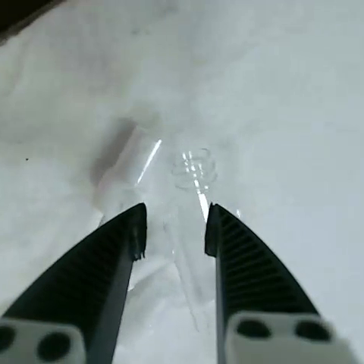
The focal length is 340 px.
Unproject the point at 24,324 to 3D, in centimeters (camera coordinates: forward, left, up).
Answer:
(7.7, 3.6, -3.2)

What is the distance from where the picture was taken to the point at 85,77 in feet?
0.489

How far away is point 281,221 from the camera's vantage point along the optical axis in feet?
0.704

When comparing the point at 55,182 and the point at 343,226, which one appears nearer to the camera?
the point at 55,182

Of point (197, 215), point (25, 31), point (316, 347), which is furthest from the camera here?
point (197, 215)

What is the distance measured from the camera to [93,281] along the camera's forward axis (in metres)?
0.097

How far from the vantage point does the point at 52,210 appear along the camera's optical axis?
16.4cm

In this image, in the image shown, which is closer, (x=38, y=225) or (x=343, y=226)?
(x=38, y=225)

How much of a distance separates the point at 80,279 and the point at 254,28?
0.140m

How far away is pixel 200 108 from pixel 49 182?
8.1 centimetres

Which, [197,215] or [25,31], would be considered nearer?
[25,31]

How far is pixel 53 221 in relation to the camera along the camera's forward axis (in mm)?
167

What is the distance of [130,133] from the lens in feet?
0.538

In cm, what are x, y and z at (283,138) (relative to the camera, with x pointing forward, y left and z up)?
(19.5, -5.7, 2.4)

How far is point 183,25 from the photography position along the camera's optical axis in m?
0.156

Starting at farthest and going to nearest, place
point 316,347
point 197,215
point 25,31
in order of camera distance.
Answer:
1. point 197,215
2. point 25,31
3. point 316,347

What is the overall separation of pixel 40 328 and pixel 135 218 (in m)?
0.060

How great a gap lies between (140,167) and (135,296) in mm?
79

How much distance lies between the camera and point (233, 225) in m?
0.127

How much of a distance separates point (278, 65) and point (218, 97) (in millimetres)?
36

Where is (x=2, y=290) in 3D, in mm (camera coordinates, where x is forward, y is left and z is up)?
(171, 91, -55)

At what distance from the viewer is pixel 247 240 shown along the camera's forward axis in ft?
0.388

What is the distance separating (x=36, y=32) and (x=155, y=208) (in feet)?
0.324
